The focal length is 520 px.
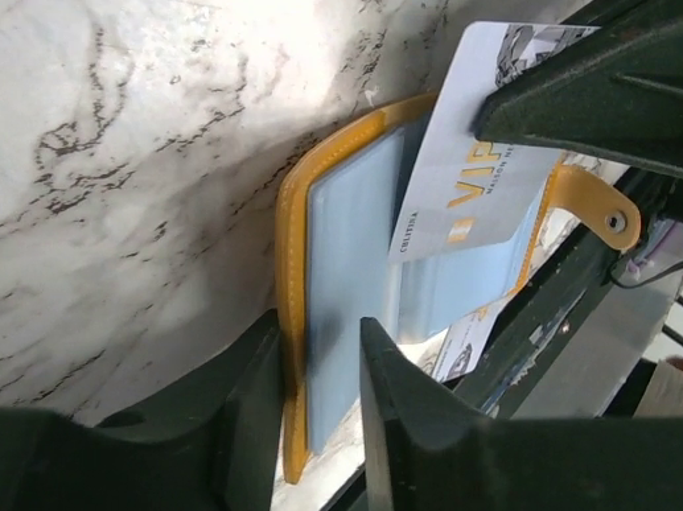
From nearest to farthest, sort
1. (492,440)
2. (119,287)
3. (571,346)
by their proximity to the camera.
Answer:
(492,440), (119,287), (571,346)

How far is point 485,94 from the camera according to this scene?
136 mm

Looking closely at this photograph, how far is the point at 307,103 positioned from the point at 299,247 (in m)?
0.038

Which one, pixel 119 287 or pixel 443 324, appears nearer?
pixel 119 287

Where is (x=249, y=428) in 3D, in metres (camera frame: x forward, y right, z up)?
(0.069, -0.012, -0.023)

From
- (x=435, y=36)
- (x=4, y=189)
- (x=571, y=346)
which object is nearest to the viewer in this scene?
(x=4, y=189)

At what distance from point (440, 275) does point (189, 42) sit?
0.123 metres

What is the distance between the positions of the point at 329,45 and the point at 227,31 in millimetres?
31

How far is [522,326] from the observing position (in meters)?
0.350

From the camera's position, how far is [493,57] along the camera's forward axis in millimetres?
128

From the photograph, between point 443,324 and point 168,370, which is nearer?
point 168,370

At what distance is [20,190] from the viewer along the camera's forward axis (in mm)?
94

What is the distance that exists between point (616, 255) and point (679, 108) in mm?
334

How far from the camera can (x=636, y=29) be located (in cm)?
12.4

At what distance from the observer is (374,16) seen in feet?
0.457

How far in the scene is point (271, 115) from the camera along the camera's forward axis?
5.03 inches

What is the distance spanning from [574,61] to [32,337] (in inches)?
5.52

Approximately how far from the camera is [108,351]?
4.74 inches

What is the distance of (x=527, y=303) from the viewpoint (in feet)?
1.116

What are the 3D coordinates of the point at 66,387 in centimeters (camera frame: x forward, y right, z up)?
(11.6, -6.2, -3.0)

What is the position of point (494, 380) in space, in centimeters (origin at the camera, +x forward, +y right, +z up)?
(35.0, 10.4, -8.6)

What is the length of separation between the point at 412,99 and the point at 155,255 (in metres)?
0.087

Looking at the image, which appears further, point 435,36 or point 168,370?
point 435,36
